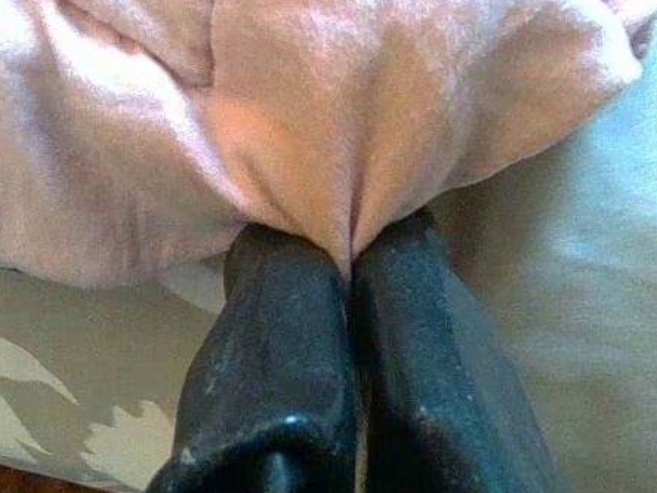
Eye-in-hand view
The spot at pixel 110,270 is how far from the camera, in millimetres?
101
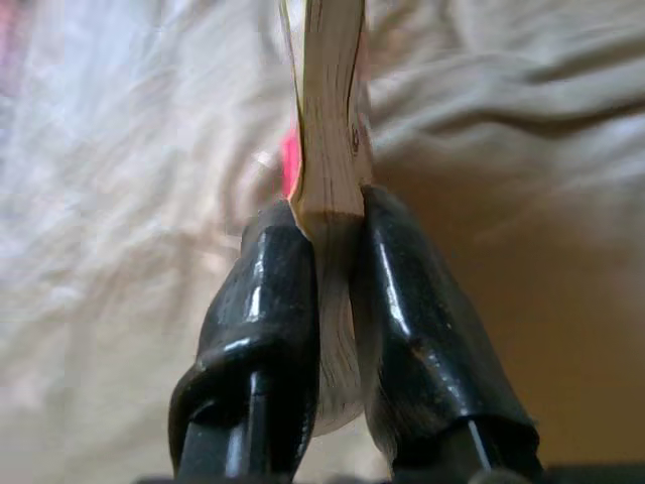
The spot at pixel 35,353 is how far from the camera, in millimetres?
387
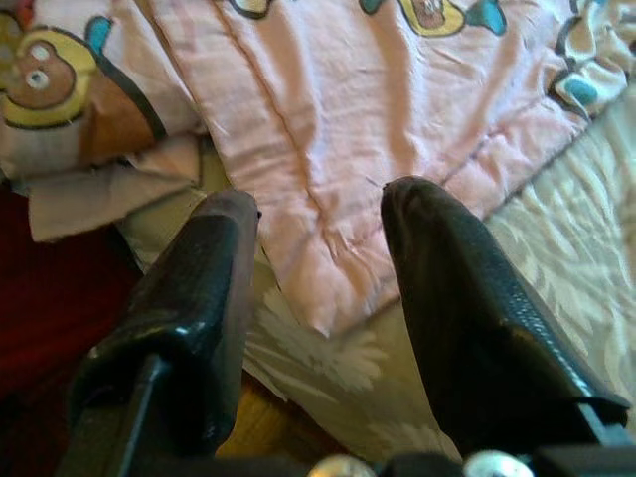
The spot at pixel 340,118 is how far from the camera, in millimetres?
312
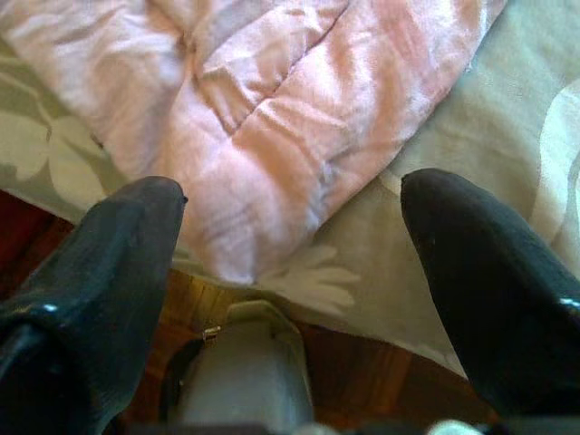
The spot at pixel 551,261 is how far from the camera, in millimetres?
59
